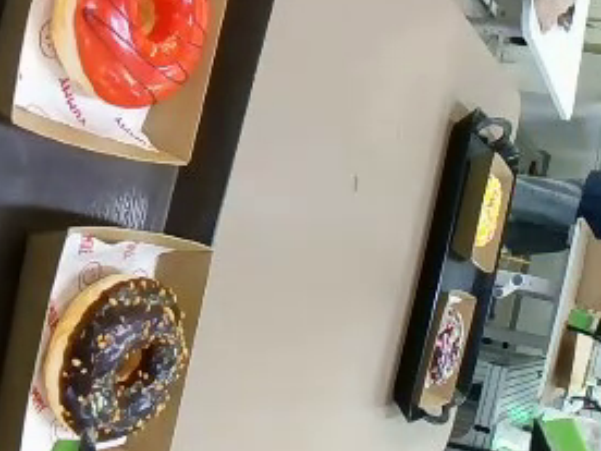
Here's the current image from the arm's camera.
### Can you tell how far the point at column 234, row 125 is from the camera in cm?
~48.1 centimeters

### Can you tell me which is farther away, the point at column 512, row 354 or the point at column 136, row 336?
the point at column 512, row 354

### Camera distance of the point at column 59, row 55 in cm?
~33.7 centimeters

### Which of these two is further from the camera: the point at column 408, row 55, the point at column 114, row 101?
the point at column 408, row 55

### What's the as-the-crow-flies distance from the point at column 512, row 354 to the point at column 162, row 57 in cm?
~276.3 centimeters

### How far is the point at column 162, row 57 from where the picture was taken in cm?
~38.2 centimeters

